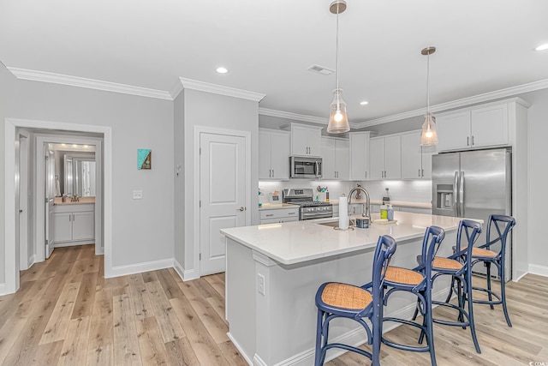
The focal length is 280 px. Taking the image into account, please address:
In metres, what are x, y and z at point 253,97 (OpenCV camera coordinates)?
(-0.32, -1.29, 4.27)

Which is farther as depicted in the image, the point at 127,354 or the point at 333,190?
the point at 333,190

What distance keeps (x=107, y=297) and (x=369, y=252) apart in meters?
2.96

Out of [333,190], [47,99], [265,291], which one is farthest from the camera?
[333,190]

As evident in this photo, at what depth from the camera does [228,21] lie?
7.80 ft

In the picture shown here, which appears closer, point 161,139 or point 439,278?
point 439,278

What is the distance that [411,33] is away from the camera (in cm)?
258

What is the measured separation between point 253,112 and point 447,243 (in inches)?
122

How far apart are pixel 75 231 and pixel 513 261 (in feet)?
24.4

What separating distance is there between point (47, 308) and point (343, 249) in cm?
318

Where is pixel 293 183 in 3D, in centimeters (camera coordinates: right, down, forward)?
(39, 0, 579)

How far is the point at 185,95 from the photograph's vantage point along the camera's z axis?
12.3 feet

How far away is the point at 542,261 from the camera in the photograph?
394cm

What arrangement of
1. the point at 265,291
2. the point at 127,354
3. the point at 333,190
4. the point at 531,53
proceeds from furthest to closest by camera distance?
the point at 333,190
the point at 531,53
the point at 127,354
the point at 265,291

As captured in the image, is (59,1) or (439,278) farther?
(439,278)

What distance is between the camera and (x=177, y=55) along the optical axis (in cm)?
300

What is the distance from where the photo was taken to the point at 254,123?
4.32 m

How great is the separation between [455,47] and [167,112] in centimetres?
373

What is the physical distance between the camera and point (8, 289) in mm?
3336

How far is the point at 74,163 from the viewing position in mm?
6383

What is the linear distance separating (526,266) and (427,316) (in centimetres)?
331

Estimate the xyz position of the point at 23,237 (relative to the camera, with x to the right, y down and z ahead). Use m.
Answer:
(-3.58, 0.78, 4.05)

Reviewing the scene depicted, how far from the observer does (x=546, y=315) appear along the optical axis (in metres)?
2.79
